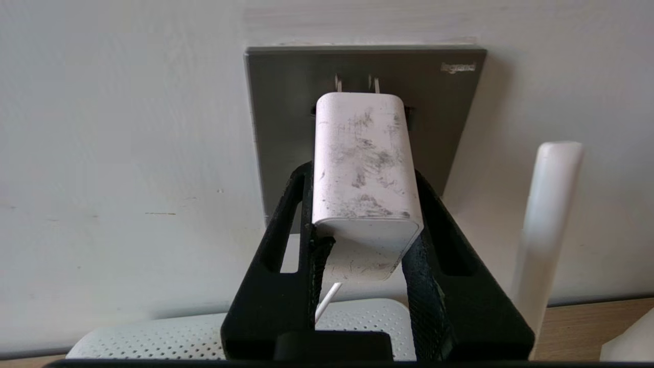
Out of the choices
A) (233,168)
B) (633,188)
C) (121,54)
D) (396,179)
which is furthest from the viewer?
(633,188)

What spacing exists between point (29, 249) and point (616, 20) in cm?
29.1

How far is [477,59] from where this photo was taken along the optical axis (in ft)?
0.406

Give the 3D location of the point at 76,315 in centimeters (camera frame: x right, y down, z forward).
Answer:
(-16.2, 8.1, 21.2)

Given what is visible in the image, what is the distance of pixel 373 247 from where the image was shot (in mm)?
102

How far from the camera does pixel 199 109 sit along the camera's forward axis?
13.5cm

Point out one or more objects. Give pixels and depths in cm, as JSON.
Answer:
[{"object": "adapter", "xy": [364, 164], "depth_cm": 9.9}, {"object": "dark grey wall socket", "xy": [286, 102], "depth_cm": 12.6}]

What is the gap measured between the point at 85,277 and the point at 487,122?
0.762 feet

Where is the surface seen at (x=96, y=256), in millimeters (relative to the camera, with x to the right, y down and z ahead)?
(-128, 38, 182)

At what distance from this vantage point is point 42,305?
20.2 centimetres

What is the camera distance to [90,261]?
0.602 feet

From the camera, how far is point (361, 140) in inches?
4.08

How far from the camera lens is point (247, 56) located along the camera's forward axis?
11.5 cm

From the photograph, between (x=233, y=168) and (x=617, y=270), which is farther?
(x=617, y=270)

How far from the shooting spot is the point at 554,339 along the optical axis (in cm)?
24.2

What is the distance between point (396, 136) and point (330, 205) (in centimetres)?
3.3

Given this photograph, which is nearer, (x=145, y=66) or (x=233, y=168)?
(x=145, y=66)

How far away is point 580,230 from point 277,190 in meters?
0.194
